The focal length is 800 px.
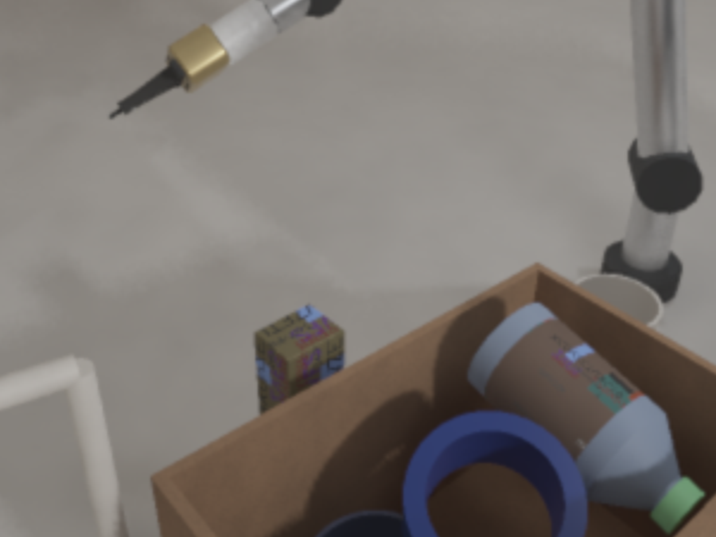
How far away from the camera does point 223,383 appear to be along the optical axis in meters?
0.720

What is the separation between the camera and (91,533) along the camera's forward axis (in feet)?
1.960

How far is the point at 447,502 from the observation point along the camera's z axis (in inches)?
24.09

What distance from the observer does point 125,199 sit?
97.6 cm

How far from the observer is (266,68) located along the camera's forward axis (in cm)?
133.4

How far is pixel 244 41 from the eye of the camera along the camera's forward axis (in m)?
0.824

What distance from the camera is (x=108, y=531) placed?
46.0cm

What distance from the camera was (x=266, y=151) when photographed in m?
1.083

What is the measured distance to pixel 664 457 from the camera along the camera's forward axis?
451 mm
